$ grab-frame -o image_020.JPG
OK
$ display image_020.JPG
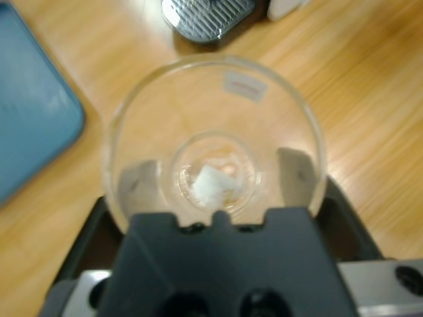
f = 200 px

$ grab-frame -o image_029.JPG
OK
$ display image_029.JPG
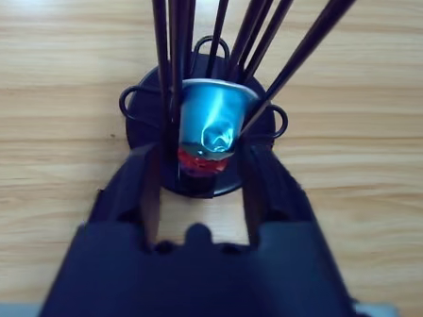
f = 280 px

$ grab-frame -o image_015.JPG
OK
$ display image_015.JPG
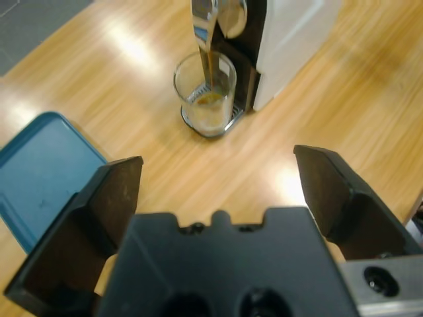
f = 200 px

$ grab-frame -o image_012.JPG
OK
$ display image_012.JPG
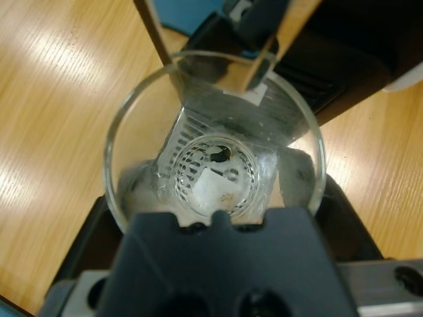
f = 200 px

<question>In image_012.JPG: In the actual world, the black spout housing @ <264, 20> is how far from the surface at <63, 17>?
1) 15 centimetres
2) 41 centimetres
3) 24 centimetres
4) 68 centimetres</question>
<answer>3</answer>
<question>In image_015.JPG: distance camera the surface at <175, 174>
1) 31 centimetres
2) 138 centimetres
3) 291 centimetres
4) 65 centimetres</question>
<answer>1</answer>
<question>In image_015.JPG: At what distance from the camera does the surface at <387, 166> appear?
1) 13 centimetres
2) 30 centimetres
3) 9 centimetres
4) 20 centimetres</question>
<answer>2</answer>
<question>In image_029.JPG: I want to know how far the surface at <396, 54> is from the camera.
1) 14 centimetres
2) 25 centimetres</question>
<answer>2</answer>
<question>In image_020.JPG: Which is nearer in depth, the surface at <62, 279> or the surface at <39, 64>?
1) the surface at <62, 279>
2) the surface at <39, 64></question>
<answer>1</answer>
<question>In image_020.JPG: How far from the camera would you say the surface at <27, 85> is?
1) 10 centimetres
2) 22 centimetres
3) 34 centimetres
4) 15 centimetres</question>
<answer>2</answer>
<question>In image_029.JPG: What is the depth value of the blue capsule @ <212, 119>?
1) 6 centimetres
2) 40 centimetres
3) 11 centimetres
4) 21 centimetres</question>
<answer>3</answer>
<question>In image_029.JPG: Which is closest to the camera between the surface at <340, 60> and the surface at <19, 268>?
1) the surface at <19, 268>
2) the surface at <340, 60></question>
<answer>1</answer>
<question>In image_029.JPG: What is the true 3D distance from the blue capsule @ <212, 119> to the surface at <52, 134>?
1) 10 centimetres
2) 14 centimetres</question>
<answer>2</answer>
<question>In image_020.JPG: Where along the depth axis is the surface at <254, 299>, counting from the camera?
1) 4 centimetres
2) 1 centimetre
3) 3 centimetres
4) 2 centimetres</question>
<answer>1</answer>
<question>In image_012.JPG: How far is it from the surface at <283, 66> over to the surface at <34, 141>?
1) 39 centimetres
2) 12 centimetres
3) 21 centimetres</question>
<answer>3</answer>
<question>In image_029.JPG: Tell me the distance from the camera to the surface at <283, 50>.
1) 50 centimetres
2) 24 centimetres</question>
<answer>2</answer>
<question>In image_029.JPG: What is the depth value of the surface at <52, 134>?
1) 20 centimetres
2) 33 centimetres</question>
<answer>1</answer>
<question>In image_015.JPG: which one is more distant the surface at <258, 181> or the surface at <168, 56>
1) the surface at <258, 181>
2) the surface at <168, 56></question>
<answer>2</answer>
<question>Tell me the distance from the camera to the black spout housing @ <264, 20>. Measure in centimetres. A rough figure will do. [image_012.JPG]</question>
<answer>5 centimetres</answer>
